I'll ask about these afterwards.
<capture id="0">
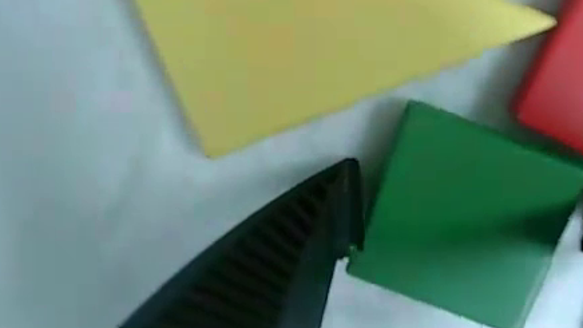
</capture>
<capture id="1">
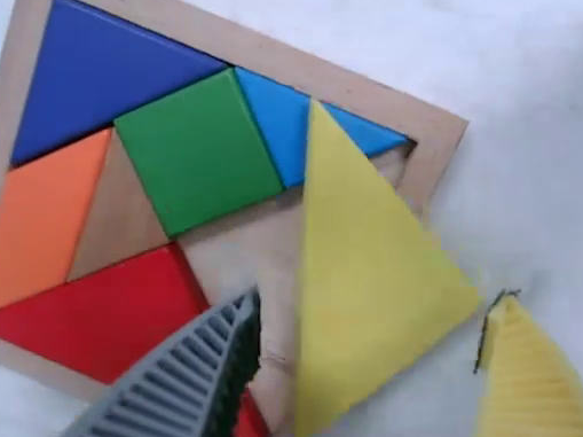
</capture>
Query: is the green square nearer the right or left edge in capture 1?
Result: left
